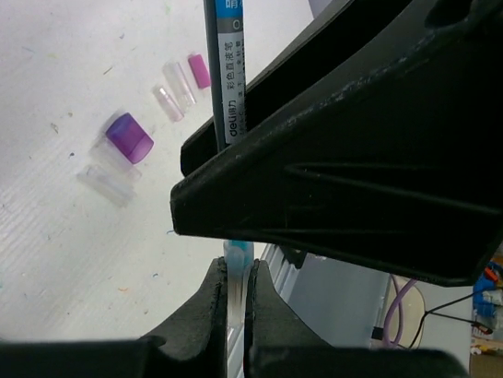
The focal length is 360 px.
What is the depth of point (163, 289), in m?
0.320
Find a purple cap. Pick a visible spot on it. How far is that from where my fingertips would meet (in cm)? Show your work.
Where the fingertips would meet: pixel (247, 261), depth ≈ 14.8 cm
Purple cap: pixel (125, 134), depth ≈ 27.0 cm
Forward = object depth - fingertip depth = 27.0 - 14.8 = 12.2 cm
Right of the fingertips ≈ -9.9 cm
Down from the fingertips ≈ -7.6 cm
Straight-line distance = √(forward² + right² + down²) = √(12.2² + (-9.9)² + (-7.6)²) = 17.5 cm
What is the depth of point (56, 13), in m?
0.237
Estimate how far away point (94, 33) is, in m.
0.260
